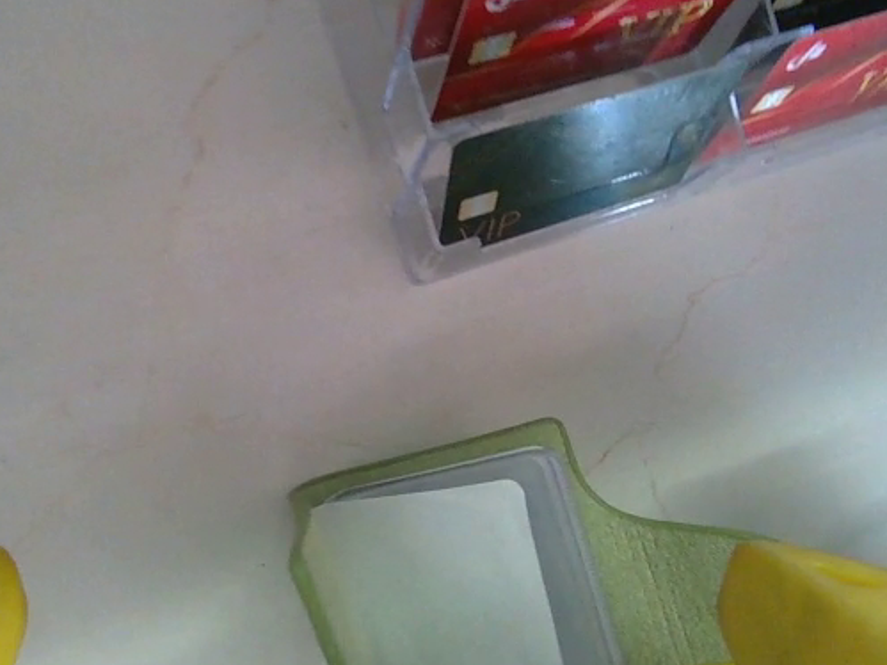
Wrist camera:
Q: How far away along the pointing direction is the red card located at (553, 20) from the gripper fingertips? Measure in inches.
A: Roughly 4.3 inches.
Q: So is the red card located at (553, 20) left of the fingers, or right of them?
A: Right.
